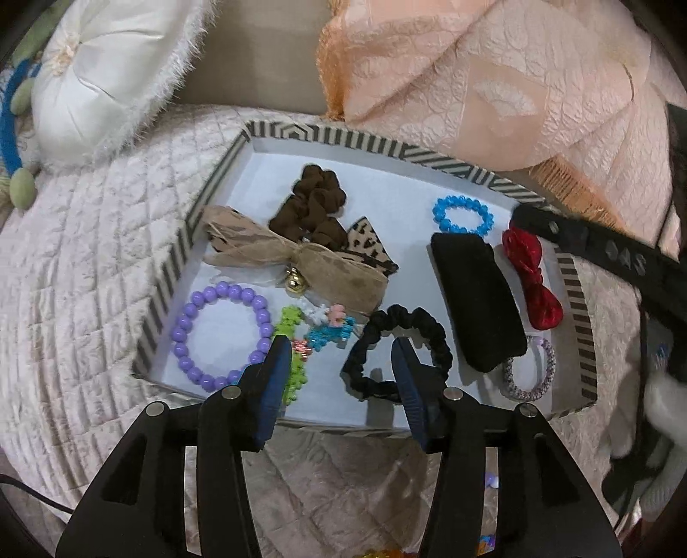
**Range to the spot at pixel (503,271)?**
Close to 20.6 centimetres.

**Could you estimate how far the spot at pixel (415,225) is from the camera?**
Roughly 21.2 centimetres.

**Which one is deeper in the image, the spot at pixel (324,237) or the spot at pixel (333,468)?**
My answer is the spot at pixel (324,237).

